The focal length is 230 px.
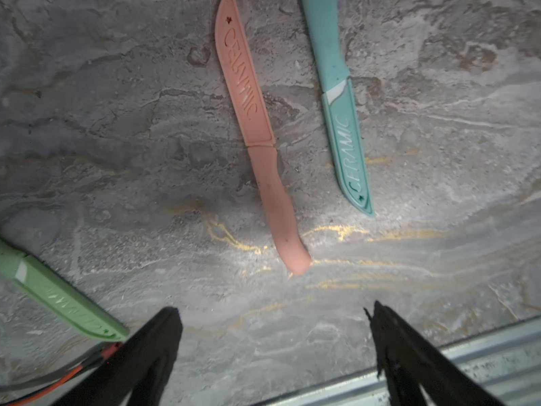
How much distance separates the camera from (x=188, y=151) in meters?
0.153

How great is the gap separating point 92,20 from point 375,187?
0.206 m

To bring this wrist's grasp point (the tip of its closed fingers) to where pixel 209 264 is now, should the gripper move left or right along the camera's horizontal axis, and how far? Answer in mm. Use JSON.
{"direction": "left", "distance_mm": 48}

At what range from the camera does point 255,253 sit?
169 millimetres

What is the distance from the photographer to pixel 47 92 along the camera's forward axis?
5.75 inches

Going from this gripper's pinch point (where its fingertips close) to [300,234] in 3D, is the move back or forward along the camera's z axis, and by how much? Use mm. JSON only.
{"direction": "forward", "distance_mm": 68}

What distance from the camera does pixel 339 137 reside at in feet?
0.476

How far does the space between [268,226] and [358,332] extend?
0.110 meters

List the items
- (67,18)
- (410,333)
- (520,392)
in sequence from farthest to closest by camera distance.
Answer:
(520,392), (67,18), (410,333)

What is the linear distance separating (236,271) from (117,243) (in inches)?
3.44

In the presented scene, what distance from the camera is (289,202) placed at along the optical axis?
0.525ft

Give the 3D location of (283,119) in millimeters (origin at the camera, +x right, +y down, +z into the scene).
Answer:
(9, -52, 148)

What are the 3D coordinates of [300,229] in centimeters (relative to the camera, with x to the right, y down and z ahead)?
(2.2, 1.8, 16.5)

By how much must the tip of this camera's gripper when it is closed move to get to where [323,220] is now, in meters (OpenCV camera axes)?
(0.035, -0.035, 0.066)

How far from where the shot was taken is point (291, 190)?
15.9cm

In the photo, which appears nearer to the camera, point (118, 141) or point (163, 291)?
point (118, 141)

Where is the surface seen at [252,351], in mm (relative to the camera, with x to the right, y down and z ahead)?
(-14, 112, 189)

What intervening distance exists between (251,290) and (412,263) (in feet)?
0.402

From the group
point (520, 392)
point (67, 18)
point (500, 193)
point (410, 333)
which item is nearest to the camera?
point (410, 333)

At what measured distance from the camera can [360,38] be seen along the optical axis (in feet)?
0.447

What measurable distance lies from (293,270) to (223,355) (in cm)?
8.9

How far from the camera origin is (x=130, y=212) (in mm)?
163

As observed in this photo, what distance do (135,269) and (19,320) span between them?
3.99 inches

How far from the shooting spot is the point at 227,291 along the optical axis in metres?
0.177

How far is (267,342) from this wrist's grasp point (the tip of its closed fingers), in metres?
0.106

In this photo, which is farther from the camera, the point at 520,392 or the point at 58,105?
the point at 520,392
